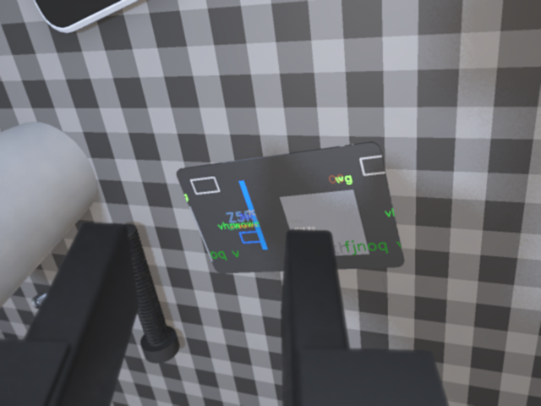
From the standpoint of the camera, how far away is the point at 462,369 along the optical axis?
22.2cm

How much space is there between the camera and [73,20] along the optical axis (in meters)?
0.187

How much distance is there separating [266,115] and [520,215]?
95mm

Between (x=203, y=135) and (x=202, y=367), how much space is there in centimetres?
13.9

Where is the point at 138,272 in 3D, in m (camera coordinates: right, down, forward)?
(-0.061, 0.032, 0.239)

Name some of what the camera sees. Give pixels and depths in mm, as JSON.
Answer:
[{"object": "bolt", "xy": [150, 311], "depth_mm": 250}, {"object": "card", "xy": [294, 197], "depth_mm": 204}]

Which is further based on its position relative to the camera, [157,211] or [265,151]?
[157,211]

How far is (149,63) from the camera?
0.642ft

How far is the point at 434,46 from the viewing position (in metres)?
0.160

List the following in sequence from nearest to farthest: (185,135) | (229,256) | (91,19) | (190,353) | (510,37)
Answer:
(510,37), (91,19), (185,135), (229,256), (190,353)

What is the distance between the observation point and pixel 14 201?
0.625 ft

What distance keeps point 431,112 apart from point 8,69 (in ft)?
0.566

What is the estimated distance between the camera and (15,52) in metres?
0.214

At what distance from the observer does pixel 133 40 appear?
193 millimetres

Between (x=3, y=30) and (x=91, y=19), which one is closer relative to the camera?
(x=91, y=19)

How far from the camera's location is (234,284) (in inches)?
9.49

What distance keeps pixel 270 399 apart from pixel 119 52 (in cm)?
18.8

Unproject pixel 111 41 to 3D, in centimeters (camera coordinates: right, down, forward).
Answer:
(-6.0, -6.1, 19.6)
